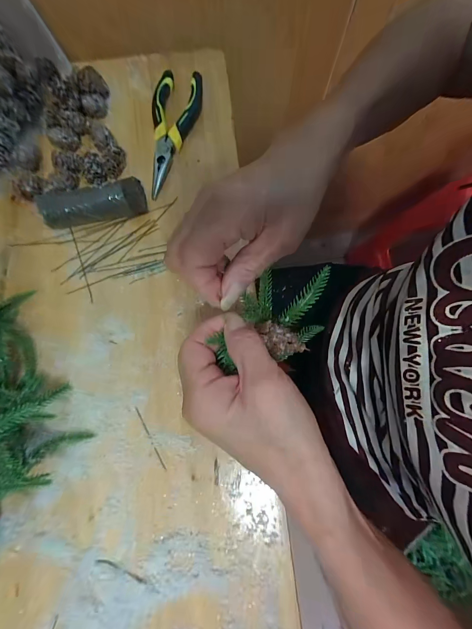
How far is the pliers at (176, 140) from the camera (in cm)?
31.4
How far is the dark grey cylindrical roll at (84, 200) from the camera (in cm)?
29.1
